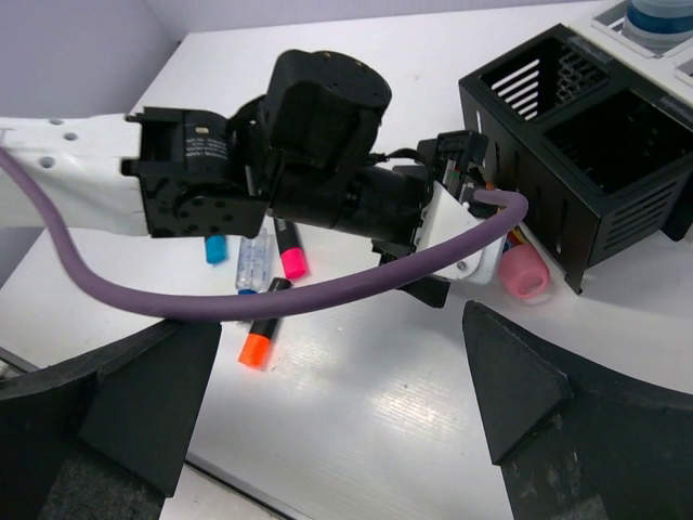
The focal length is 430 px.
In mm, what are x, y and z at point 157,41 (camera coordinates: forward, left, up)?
(917, 433, 469)

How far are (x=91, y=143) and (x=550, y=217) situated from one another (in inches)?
13.13

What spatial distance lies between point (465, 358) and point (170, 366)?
32.9 cm

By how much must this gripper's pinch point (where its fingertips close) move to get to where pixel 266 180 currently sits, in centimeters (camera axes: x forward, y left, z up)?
(11.8, 5.0, 6.7)

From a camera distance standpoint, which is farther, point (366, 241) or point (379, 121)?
point (366, 241)

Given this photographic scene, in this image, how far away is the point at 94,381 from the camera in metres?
0.08

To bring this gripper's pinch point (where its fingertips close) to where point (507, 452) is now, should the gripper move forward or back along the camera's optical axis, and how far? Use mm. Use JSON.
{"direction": "back", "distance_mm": 44}

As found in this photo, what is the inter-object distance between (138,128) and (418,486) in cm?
34.5

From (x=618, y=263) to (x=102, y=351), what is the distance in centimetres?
42.1

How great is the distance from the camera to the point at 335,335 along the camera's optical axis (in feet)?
1.48

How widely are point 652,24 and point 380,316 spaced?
0.34 meters

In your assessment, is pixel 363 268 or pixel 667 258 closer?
pixel 667 258

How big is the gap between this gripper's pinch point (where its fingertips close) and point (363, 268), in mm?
330

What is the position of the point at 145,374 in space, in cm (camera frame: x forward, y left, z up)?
(9.8, 4.9, -2.7)

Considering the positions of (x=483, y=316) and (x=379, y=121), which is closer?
(x=483, y=316)

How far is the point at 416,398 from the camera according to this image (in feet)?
1.29

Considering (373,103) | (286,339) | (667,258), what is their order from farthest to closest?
1. (286,339)
2. (667,258)
3. (373,103)

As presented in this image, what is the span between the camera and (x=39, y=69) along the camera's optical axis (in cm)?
73.2

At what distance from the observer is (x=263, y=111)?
0.26 metres

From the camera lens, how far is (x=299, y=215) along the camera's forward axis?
11.78 inches

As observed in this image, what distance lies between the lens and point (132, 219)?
0.26 m

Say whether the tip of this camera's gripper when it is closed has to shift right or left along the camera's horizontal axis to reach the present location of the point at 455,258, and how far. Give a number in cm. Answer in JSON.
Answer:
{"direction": "right", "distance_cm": 3.7}

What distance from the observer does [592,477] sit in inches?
2.67

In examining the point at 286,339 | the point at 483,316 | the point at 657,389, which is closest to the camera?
the point at 657,389

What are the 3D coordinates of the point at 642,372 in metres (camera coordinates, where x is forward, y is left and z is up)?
(0.344, -0.235, -0.094)

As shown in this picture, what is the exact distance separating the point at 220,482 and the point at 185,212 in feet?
0.96

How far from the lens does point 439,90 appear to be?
575 millimetres
